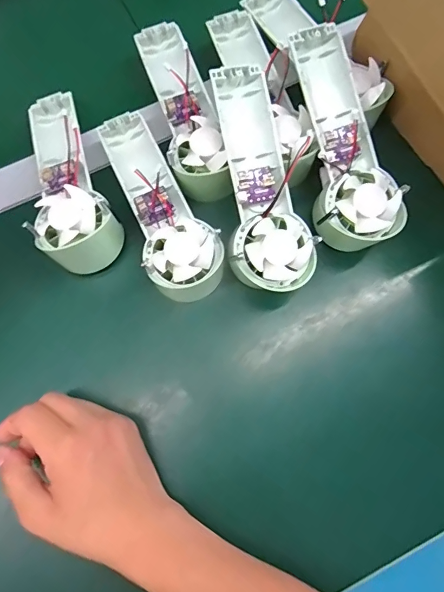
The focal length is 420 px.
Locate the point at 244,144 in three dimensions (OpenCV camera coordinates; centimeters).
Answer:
(1.8, -11.8, 32.8)

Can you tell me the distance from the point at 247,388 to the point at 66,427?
1.037ft

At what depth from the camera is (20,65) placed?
17.34 inches

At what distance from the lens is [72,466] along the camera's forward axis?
0.870ft

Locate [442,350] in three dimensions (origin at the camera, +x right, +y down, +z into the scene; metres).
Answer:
(0.238, 0.059, 0.455)

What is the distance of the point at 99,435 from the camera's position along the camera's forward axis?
0.279 meters

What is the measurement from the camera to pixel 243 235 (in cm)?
31.9

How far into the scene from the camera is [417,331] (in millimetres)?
467

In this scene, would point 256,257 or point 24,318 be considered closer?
point 256,257

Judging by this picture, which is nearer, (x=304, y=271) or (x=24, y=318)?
(x=304, y=271)

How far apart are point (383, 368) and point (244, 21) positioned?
1.299 feet

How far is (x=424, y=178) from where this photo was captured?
394 mm

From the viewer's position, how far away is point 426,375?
0.468 meters

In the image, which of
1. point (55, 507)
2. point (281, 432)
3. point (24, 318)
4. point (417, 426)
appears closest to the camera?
point (55, 507)

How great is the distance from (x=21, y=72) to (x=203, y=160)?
25.8 cm

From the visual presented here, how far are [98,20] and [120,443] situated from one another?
446mm

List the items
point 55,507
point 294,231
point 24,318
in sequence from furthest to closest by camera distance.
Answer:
point 24,318
point 294,231
point 55,507

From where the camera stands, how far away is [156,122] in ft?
1.287

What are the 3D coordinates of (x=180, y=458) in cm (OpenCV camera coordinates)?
(-5.6, 22.2, 57.2)

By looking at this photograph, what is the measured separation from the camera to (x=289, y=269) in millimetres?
313

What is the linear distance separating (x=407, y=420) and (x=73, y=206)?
1.379 ft

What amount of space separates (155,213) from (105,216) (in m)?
0.040

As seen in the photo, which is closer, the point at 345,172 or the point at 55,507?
the point at 55,507
